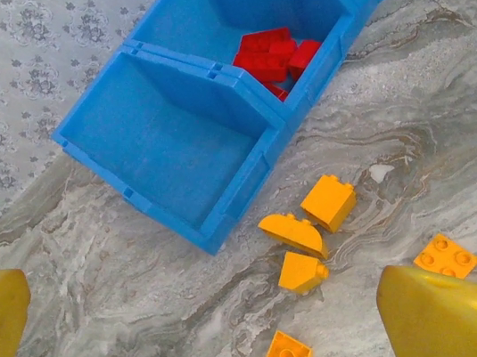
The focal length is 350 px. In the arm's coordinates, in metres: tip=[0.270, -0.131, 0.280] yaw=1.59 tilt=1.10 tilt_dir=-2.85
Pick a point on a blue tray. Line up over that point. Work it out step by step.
Blue tray: at (174, 147)
Going straight down, the gripper lands at: (350, 353)
Gap right in the image ≈ -0.171 m
Gap up in the image ≈ 0.252 m
Image right, in the arm's axes = (cos(yaw), sin(yaw)) = (cos(1.59), sin(1.59)) = (-0.019, 1.000)
Image up, in the arm's axes = (-sin(yaw), cos(yaw)) = (-1.000, -0.019)
Move = gap right · image right + gap up · image up = -0.171 · (-0.019, 1.000) + 0.252 · (-1.000, -0.019) = (-0.249, -0.176) m
Target = tip + move = (0.270, -0.131) + (-0.249, -0.176) = (0.021, -0.307) m
Length of the move = √((-0.249)² + (-0.176)²) = 0.305 m
Already lined up (within 0.02 m)? 0.305 ≥ 0.02, so no
